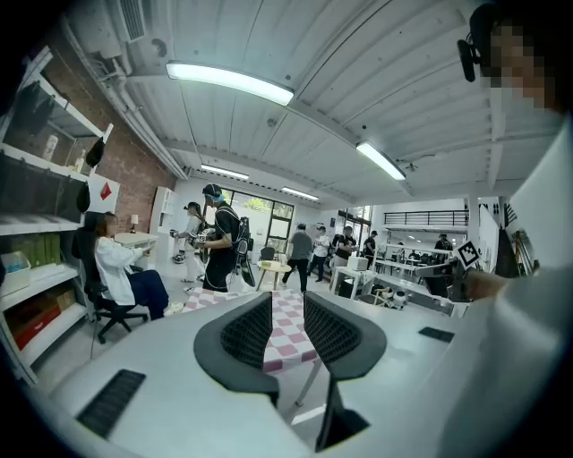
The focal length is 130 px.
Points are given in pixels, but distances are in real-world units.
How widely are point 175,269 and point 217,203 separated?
3.038 metres

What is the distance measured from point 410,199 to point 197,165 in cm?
746.2

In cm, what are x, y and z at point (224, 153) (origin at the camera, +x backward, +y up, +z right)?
(-313.8, 201.4, -171.0)

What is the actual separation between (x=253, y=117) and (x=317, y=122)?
115.9cm

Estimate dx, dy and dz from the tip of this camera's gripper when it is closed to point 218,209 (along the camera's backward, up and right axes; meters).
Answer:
(-1.349, 0.277, -0.813)

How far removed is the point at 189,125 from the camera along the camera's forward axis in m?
2.057

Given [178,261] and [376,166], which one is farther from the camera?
[178,261]

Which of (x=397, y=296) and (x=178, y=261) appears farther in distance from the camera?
(x=178, y=261)

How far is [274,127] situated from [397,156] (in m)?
2.542

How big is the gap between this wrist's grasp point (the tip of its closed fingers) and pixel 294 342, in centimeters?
77.7

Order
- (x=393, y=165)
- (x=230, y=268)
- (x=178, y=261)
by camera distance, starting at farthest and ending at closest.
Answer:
(x=178, y=261)
(x=393, y=165)
(x=230, y=268)

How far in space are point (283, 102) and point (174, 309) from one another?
3273mm

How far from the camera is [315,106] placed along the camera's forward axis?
5.176 ft

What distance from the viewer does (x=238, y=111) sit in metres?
1.790

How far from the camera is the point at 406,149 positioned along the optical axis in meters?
1.879

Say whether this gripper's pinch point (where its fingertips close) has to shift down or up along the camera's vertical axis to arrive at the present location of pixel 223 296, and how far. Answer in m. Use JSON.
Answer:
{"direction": "down", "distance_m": 0.469}

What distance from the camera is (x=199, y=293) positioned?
860mm

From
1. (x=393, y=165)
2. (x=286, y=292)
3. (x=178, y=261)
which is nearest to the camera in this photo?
(x=286, y=292)

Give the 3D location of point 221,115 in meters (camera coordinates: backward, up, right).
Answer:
(-1.886, 2.054, -1.214)

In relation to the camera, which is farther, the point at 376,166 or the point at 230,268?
the point at 376,166

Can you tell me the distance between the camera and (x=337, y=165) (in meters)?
3.154

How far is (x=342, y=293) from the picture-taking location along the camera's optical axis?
3.172 m

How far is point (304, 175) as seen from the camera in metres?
4.110

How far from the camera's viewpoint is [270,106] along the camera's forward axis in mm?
1683

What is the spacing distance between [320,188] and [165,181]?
5.385 metres

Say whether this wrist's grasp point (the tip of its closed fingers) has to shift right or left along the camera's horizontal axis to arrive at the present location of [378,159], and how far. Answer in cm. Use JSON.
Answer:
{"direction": "right", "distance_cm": 149.1}

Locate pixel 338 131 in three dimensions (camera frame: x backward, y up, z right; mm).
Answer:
(-1772, 1507, 773)
